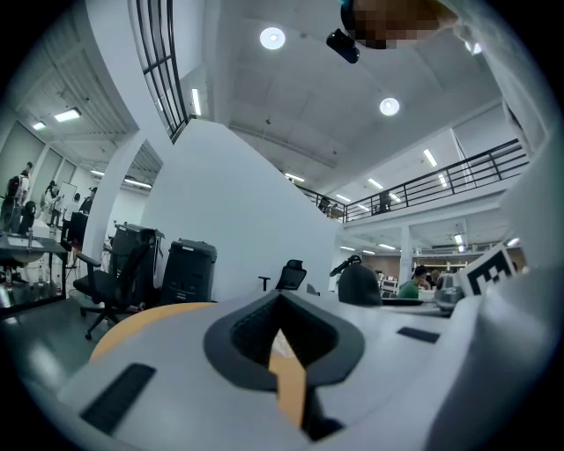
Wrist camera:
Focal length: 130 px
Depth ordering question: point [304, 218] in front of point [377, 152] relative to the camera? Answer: Yes
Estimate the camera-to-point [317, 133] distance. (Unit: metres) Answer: 4.38 m
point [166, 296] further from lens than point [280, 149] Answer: No
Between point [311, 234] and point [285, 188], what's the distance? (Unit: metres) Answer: 1.10 m
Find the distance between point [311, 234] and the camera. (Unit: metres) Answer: 2.71 m
